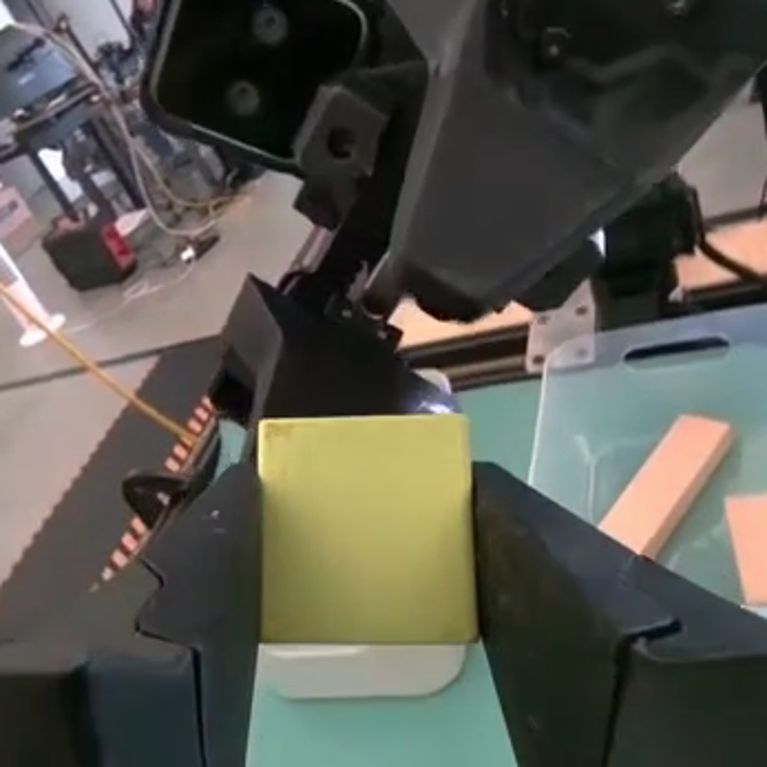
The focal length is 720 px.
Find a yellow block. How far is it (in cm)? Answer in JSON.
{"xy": [365, 538], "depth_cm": 8.5}
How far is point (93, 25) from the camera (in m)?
4.220
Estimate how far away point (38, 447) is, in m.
2.859
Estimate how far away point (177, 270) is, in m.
3.802
